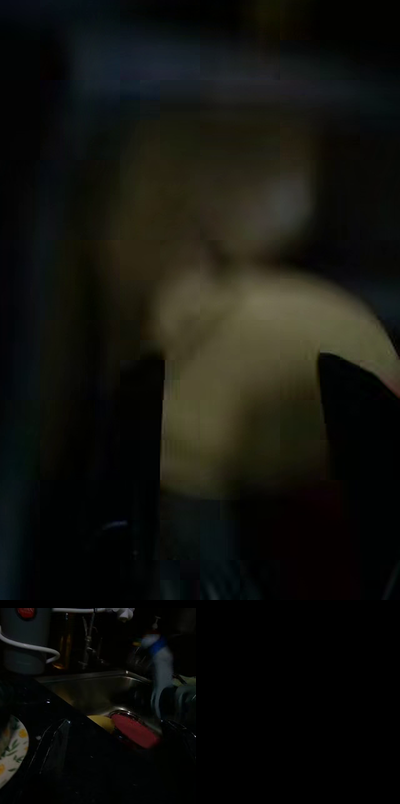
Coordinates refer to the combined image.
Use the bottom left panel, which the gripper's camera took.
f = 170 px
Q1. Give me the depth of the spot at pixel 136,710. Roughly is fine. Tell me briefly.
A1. The camera is separated from the spot at pixel 136,710 by 79 centimeters.

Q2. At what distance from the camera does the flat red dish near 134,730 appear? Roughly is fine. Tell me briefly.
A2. From the viewpoint of this photo, the flat red dish near 134,730 is 61 centimeters away.

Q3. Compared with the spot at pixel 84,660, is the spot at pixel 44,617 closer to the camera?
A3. yes

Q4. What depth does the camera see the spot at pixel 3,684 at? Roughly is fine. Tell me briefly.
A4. The camera is separated from the spot at pixel 3,684 by 21 centimeters.

